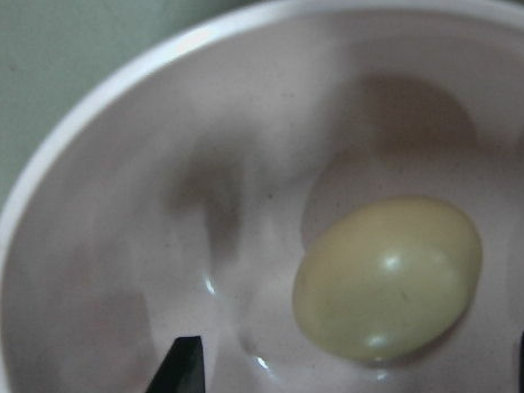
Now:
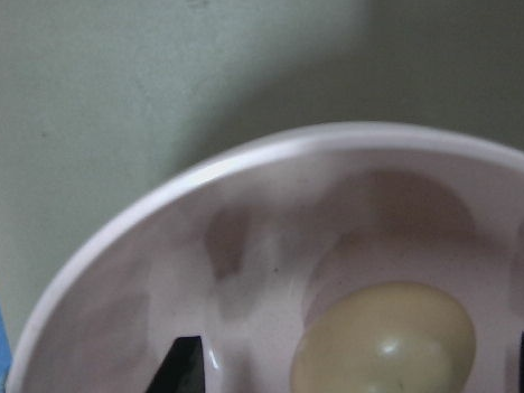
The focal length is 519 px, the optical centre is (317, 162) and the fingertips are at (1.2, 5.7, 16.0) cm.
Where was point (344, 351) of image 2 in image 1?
[344, 268]
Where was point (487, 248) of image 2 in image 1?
[490, 154]
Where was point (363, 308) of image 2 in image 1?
[362, 224]
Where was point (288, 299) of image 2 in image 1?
[286, 226]
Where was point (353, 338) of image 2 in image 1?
[353, 255]
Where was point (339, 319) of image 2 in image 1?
[338, 238]
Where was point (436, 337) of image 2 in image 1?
[440, 248]
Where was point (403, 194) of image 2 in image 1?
[397, 103]
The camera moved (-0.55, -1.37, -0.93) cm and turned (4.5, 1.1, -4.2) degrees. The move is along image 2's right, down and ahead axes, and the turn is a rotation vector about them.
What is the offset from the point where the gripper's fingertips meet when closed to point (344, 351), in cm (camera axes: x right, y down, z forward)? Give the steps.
In image 1: (344, 268)
Lens distortion: small
Corrected for the turn = (344, 268) rotated by (-4.5, -1.1, 4.2) degrees = (325, 312)
Disparity in y = 312 - 351 = -39 px
Pixels from centre = 312 - 162 = 150 px
Depth = (focal length * move down - pixels from centre * move ahead) / disparity = (519 * (-1.37) - 150 * (-0.93)) / (-39) = (-711.03 - (-139.5)) / (-39) = -571.53 / (-39) = 14.7 cm
Right of the camera = (x - centre x) * depth / focal length = (344 - 317) * 14.7 / 519 = 0.8 cm
Down from the camera = (y - centre y) * depth / focal length = (351 - 162) * 14.7 / 519 = 5.4 cm
From the fingertips = (right, down, depth) - fingertips = (0.8, 5.4, 14.7) - (1.2, 5.7, 16.0) = (-0.4, -0.3, -1.3) cm
Between the fingers? yes
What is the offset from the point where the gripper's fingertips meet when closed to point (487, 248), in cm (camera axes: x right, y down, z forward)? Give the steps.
In image 1: (490, 154)
Lens distortion: small
Corrected for the turn = (490, 154) rotated by (-4.5, -1.1, 4.2) degrees = (478, 207)
Disparity in y = 207 - 248 = -41 px
Pixels from centre = 207 - 162 = 45 px
Depth = (focal length * move down - pixels from centre * move ahead) / disparity = (519 * (-1.37) - 45 * (-0.93)) / (-41) = (-711.03 - (-41.85)) / (-41) = -669.18 / (-41) = 16.3 cm
Right of the camera = (x - centre x) * depth / focal length = (487 - 317) * 16.3 / 519 = 5.3 cm
Down from the camera = (y - centre y) * depth / focal length = (248 - 162) * 16.3 / 519 = 2.7 cm
From the fingertips = (right, down, depth) - fingertips = (5.3, 2.7, 16.3) - (1.2, 5.7, 16.0) = (4.1, -3.0, 0.3) cm
Between the fingers? no
